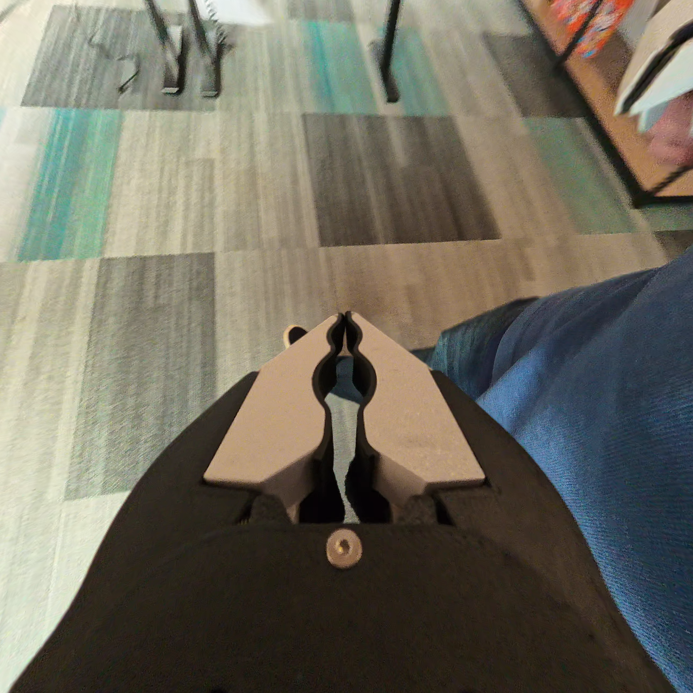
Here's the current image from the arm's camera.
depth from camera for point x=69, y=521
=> 89.4cm
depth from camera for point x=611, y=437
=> 15.4cm
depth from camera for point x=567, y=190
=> 164.3cm
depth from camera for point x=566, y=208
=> 159.6cm
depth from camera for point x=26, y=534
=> 87.2cm
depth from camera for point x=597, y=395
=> 16.9cm
